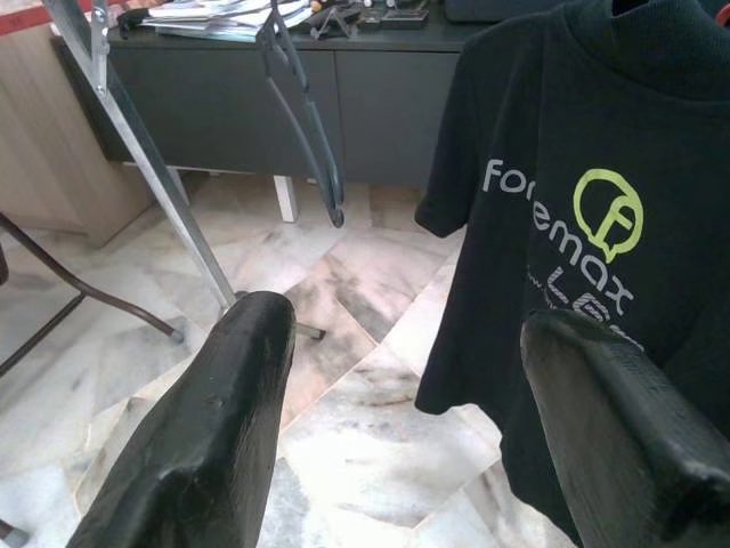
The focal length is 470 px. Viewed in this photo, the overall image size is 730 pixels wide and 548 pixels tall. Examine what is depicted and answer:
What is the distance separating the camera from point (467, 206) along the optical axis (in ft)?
1.793

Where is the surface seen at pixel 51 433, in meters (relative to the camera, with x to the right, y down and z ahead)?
(-0.649, 0.324, 0.933)

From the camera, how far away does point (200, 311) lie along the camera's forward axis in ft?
3.833

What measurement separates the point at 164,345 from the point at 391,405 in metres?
0.558

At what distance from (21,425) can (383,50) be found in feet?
3.526

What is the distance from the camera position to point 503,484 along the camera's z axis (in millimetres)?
823

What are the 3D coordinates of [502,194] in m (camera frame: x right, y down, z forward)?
(0.132, -0.079, 0.468)

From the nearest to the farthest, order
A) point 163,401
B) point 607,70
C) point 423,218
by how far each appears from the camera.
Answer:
point 163,401
point 607,70
point 423,218

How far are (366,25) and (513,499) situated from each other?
1.005 metres

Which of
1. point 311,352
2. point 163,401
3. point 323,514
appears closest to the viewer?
point 163,401

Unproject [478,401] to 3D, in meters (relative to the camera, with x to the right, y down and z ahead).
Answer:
(0.172, 0.206, 0.747)

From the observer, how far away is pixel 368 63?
974 mm

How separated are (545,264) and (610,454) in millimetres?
413

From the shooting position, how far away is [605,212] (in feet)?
1.185

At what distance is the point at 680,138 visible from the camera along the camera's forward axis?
0.288m

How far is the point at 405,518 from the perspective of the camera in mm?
789

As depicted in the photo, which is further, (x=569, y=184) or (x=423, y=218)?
(x=423, y=218)

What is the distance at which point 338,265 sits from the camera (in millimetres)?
1273

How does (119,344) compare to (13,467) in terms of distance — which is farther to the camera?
(119,344)

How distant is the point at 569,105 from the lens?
0.351 meters

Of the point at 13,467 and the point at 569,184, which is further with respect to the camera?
the point at 13,467

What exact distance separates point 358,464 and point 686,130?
0.755 metres

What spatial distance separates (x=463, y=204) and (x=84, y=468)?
0.861 m
